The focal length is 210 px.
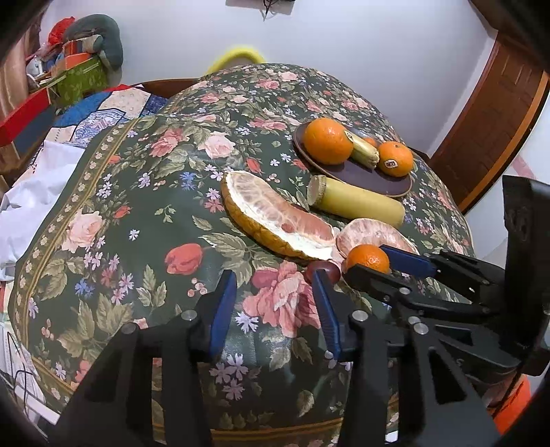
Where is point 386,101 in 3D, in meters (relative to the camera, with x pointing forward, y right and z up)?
(1.419, 0.951, 1.039)

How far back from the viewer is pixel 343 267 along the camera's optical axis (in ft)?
0.56

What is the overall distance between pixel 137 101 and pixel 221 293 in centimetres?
88.6

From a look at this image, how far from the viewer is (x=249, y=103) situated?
33.6 centimetres

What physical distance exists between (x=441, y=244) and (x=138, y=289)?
1.127 feet

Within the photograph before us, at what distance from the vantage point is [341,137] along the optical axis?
233mm

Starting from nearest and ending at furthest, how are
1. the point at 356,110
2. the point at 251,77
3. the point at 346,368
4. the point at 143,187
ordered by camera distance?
the point at 346,368 < the point at 143,187 < the point at 251,77 < the point at 356,110

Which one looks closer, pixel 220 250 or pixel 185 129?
pixel 220 250

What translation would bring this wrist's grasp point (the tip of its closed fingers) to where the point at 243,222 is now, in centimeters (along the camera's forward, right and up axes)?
(3.2, -2.5, 3.5)

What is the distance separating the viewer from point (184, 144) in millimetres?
213

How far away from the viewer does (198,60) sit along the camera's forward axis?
1030mm

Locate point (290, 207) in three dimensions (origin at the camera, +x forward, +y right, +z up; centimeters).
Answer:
(18.4, 1.3, 1.3)

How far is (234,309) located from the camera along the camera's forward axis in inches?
4.83

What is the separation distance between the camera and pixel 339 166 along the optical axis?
0.28 m

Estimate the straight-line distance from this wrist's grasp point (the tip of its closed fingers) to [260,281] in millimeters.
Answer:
17

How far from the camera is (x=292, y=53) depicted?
109.1cm

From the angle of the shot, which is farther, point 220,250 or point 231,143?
point 231,143

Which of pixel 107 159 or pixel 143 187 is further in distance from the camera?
pixel 107 159

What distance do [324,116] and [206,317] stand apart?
490 millimetres

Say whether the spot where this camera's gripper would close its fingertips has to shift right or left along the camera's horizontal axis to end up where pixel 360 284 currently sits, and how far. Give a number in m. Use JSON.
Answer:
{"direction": "right", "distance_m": 0.061}

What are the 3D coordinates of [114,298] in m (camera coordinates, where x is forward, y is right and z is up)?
(0.110, -0.114, -0.054)

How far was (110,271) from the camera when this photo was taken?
12.2cm

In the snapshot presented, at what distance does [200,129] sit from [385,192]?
0.827ft

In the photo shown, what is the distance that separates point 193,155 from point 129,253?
0.410ft

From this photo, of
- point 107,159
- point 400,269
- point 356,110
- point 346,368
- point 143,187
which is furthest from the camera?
point 356,110

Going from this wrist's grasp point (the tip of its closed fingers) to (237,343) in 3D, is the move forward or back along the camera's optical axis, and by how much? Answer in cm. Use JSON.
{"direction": "back", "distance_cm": 1.9}

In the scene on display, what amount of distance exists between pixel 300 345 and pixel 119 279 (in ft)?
0.45
